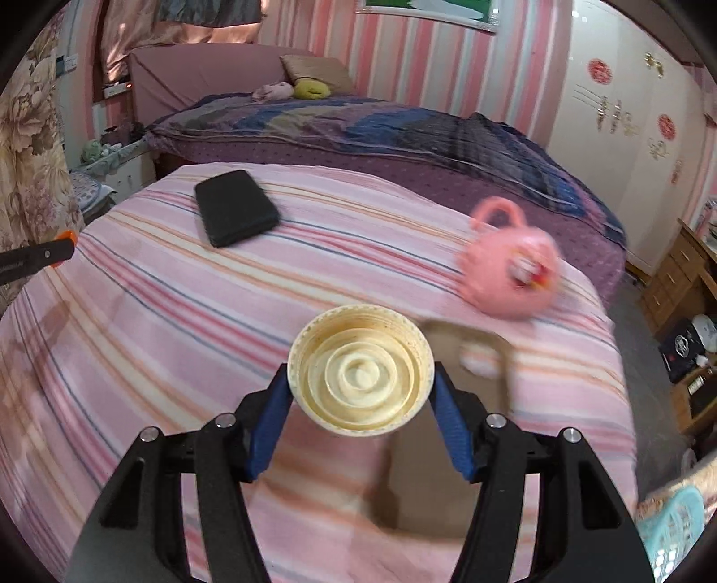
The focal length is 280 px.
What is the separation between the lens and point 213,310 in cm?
19.2

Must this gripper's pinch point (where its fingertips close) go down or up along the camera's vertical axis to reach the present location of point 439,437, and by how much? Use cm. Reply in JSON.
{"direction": "down", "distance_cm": 4.6}

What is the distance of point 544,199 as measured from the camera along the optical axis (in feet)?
1.974

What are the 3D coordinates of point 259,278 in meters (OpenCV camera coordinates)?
(-0.084, -0.013, 0.223)

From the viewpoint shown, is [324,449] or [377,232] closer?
[324,449]

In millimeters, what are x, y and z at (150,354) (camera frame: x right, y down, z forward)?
(-150, 43, 154)

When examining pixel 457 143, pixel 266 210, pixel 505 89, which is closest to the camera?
pixel 266 210

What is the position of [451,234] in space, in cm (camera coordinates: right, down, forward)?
(10.1, -6.6, 28.8)

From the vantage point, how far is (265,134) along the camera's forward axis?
78.2 centimetres

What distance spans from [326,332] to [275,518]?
0.101 m

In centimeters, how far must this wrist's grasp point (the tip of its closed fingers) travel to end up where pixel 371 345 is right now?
1.5

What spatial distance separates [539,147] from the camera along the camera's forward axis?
4.833 feet

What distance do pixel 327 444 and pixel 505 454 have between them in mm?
104

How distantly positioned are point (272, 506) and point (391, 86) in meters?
2.885

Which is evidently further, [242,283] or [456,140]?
[456,140]

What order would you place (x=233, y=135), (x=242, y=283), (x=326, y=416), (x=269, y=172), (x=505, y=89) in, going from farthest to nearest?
(x=505, y=89) > (x=233, y=135) > (x=269, y=172) > (x=242, y=283) > (x=326, y=416)

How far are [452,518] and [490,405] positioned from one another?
0.079 m

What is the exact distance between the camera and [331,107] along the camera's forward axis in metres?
0.999

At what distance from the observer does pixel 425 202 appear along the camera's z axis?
0.324 meters

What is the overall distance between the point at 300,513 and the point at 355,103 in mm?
1833

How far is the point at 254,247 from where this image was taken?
0.252 metres

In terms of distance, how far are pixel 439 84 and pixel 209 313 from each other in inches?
106.91

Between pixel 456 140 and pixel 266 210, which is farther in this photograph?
pixel 456 140

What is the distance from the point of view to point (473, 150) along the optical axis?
27.20 inches

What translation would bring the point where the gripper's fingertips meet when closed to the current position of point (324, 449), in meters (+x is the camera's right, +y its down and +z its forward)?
(-0.020, 0.047, 0.003)

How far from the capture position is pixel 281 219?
0.926 feet

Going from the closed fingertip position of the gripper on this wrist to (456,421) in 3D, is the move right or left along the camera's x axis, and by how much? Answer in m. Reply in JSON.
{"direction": "right", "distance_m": 0.029}
